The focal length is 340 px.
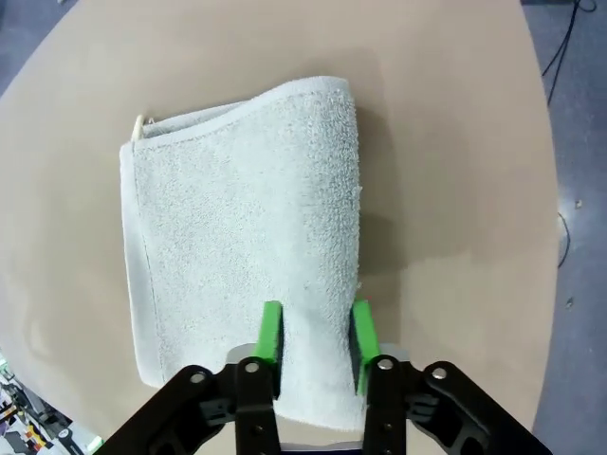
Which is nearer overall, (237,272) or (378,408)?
(378,408)

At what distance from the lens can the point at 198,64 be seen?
0.204 m

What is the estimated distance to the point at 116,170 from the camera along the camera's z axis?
257 mm

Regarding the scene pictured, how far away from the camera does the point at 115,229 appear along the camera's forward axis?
27.6cm

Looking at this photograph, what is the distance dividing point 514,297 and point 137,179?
0.243 metres

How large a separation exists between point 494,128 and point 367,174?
0.242 ft

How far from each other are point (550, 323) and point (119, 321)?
37.2cm

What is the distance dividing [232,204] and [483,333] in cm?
16.3

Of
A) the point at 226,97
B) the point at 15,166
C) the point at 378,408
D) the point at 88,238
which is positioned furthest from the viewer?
the point at 15,166

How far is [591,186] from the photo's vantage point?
2.573ft

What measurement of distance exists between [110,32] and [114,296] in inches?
9.73

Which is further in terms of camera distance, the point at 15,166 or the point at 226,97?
the point at 15,166

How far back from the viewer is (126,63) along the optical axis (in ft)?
0.743

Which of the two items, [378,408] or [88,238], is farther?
[88,238]

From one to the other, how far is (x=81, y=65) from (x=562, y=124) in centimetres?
111.5

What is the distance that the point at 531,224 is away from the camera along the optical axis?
0.519 ft

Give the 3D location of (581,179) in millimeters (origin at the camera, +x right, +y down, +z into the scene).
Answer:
(832, -158, 794)

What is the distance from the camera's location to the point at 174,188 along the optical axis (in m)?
0.196

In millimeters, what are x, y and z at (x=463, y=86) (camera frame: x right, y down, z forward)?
(81, -74, 153)

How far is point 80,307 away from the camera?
1.131ft

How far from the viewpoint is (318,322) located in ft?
0.516

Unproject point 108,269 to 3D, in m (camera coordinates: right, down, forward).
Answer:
(-0.189, 0.036, 0.296)

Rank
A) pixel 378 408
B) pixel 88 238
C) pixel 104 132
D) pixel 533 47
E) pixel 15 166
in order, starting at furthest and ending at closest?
pixel 15 166
pixel 88 238
pixel 104 132
pixel 533 47
pixel 378 408
